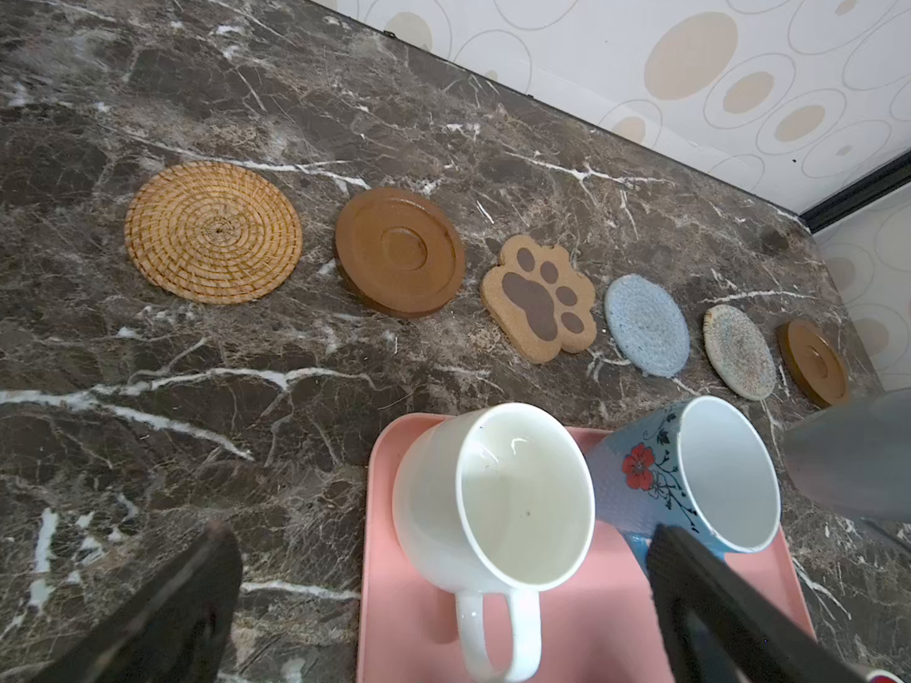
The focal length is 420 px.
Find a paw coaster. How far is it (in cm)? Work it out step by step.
Pixel: (538, 296)
Edges: (503, 246), (579, 351)
Apparent size = √((579 − 503)² + (351 − 246)²) = 130 px
Physical size ≈ 11.2 cm
Depth = focal length × physical size / apparent size = 420 × 11.2 / 130 = 36.2 cm
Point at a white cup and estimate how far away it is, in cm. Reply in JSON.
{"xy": [493, 494], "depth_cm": 28.8}
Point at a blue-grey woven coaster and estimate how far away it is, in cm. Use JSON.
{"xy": [649, 329], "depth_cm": 42.1}
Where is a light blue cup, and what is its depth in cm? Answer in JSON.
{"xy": [681, 468], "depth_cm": 22.7}
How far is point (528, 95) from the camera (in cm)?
55.4
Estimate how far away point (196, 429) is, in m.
0.24
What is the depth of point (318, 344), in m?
0.28
